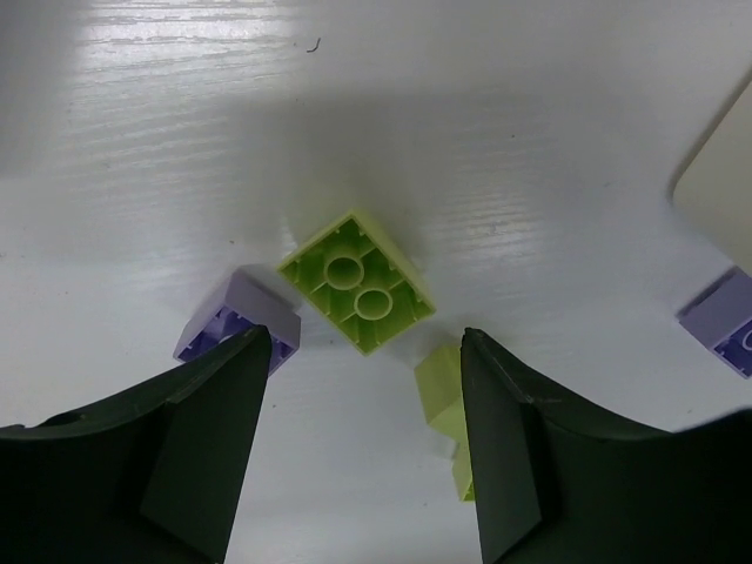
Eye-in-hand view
Along the tool's pointing axis, how far past the tip is the purple brick near <241, 306> (inches)? 0.4 inches
Along the direction of approach, how far does the green brick near <350, 270> lie ahead of the tips (inches)? 0.7 inches
Side offset from my fingertips to the green brick near <350, 270> (inches)? left: 0.1 inches
Gripper needs to go left or right to reach the purple brick near <241, 306>? left
